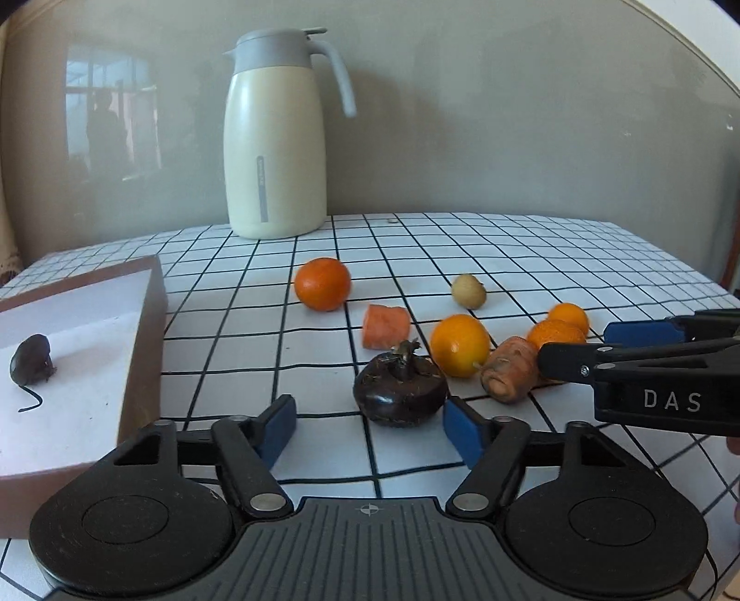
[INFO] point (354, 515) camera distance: 57 mm
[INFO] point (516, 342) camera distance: 176 mm
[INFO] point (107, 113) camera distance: 378 mm
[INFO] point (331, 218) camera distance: 498 mm
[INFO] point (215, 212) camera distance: 505 mm
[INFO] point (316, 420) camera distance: 170 mm
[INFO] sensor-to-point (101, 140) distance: 399 mm
